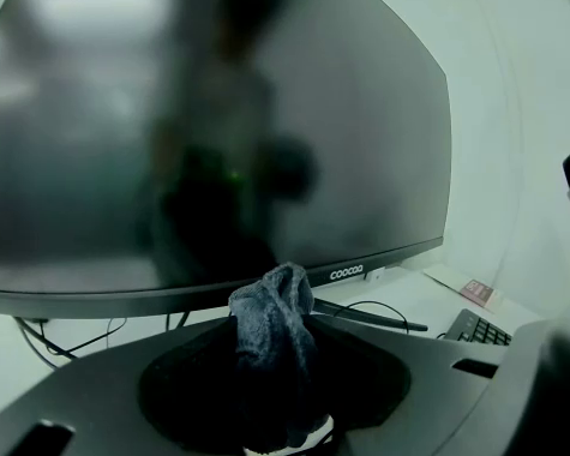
Q1. Need the farther of point column 324, row 96 and point column 409, row 283 from the camera.
A1. I think point column 409, row 283.

Q2. Need the farther of point column 412, row 85 and point column 396, row 310 from the camera.
A2. I think point column 396, row 310.

Q3. Need the farther of point column 394, row 291 and point column 365, row 181 from the camera.
A3. I think point column 394, row 291.

Q4. I'd like the distance from the camera to point column 133, row 175.
A4. Looks like 7.8 cm.

Q5. Tell me how far it is between point column 396, row 310 and point column 394, row 291.
A5. Roughly 6.0 cm in a straight line.

